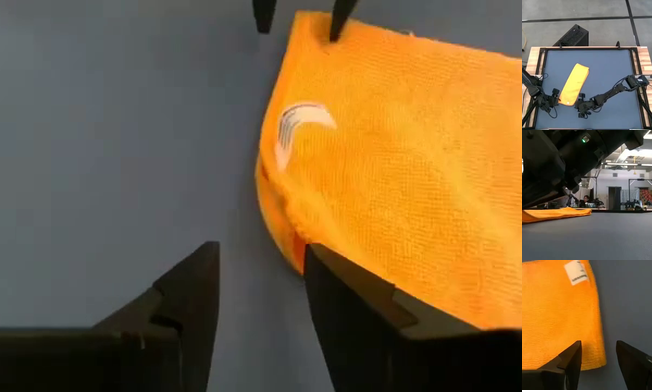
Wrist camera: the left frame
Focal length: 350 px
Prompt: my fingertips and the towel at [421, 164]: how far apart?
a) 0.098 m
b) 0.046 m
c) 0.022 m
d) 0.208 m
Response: a

